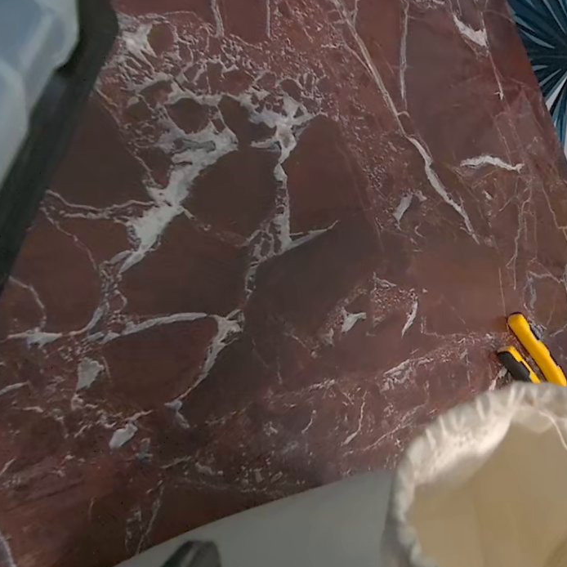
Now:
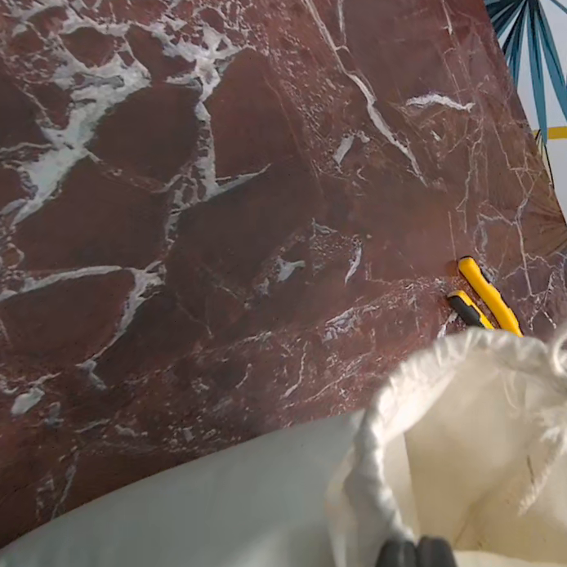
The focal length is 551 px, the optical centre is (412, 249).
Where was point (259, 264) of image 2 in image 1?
[325, 314]
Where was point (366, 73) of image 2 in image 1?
[424, 136]
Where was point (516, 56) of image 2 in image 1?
[564, 119]
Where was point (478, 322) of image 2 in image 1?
[526, 377]
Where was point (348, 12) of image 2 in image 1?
[409, 81]
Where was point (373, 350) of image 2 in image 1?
[427, 403]
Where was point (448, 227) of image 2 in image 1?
[498, 283]
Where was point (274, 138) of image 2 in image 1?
[341, 197]
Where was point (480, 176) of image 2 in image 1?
[529, 234]
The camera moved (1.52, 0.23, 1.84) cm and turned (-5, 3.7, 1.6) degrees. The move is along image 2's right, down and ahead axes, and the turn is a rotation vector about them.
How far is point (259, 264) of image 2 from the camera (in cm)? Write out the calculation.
In image 1: (325, 314)
Lens distortion: small
Corrected for the turn = (325, 314) rotated by (5, -3.7, -1.6) degrees = (290, 269)
Shift in x = 290 - 259 = 31 px
Pixels from centre = 290 - 412 = -122 px
Depth = (focal length × move right - pixels from centre × move ahead) / shift = (551 × 1.52 - (-122) × 1.84) / 31 = (837.52 - (-224.48)) / 31 = 1062 / 31 = 34.3 cm
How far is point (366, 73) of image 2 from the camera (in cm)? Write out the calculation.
In image 1: (424, 136)
Lens distortion: small, but non-square pixels can throw off triangulation
Depth by eye ≈ 47.5 cm
